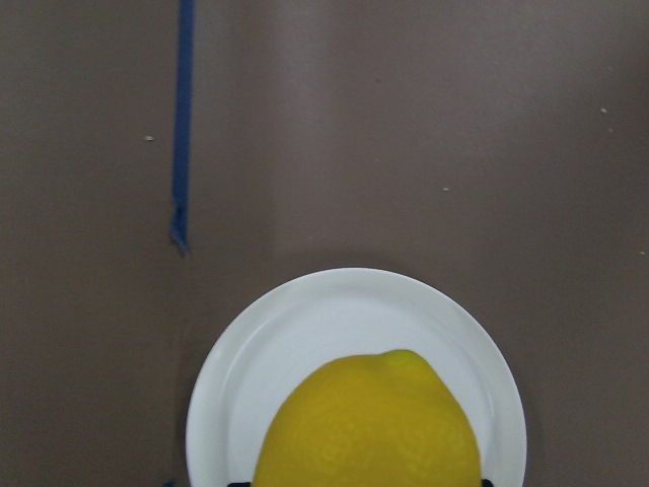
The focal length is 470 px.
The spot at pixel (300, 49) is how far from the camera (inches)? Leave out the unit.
12.0
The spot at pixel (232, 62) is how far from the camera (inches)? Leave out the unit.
11.8
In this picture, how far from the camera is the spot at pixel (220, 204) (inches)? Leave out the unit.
11.5
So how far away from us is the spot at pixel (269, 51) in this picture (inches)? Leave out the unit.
11.9
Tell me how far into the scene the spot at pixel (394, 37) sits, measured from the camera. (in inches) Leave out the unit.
12.1
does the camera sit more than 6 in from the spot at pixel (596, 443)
Yes.
